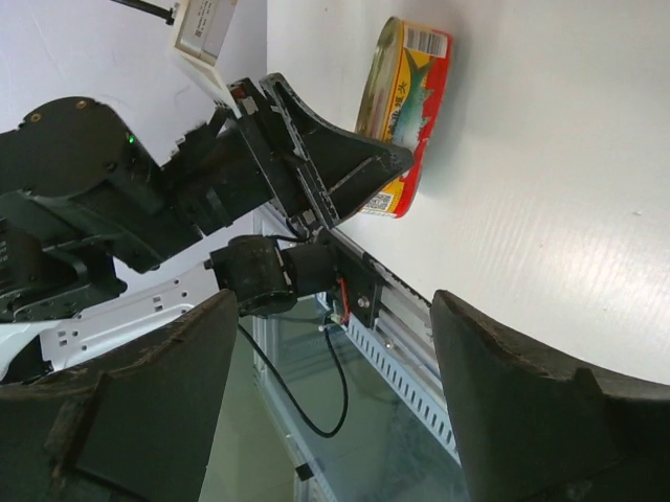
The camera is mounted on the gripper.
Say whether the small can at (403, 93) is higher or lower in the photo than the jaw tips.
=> higher
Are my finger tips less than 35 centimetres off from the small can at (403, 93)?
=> yes
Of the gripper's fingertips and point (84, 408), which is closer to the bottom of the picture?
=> point (84, 408)
